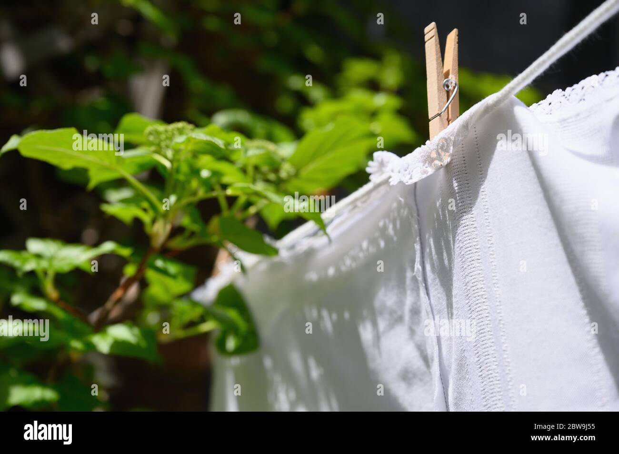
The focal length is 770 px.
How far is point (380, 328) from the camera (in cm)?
46.1
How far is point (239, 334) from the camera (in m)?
0.548
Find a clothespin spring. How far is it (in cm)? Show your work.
Location: (447, 88)
Opposite edges: (431, 121), (453, 80)
Size in the image = √((453 − 431)² + (121 − 80)²) = 47 px
Real size ≈ 2.4 cm
Distance from the camera = focal length × real size ÷ size in the image = 770 × 2.4 ÷ 47 = 39.3 cm
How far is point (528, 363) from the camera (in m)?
0.371
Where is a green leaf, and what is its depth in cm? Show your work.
Location: (77, 158)
Opposite edges: (25, 135), (159, 202)
Size in the image = √((159 − 25)² + (202 − 135)²) = 150 px
Real size ≈ 8.9 cm
Distance from the camera = focal length × real size ÷ size in the image = 770 × 8.9 ÷ 150 = 45.7 cm
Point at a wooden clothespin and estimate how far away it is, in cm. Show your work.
Location: (441, 80)
Opposite edges: (433, 22), (442, 130)
Size in the image = √((442 − 433)² + (130 − 22)²) = 108 px
Real size ≈ 5.7 cm
Distance from the camera = focal length × real size ÷ size in the image = 770 × 5.7 ÷ 108 = 40.6 cm
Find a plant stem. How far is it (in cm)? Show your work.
Location: (121, 291)
Opposite edges: (94, 327), (154, 249)
Size in the image = √((154 − 94)² + (327 − 249)²) = 98 px
Real size ≈ 6.7 cm
Distance from the camera = focal length × real size ÷ size in the image = 770 × 6.7 ÷ 98 = 52.6 cm
